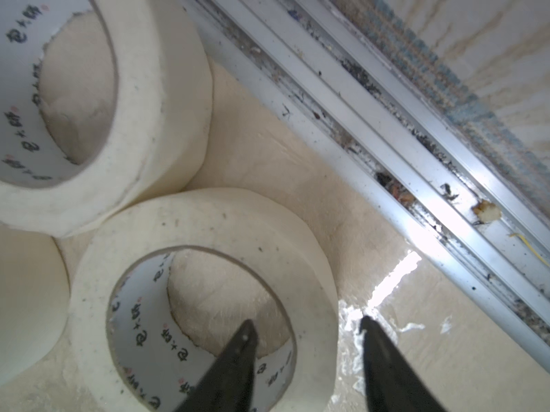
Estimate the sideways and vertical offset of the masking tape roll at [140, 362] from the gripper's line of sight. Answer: 82 millimetres left and 26 millimetres down.
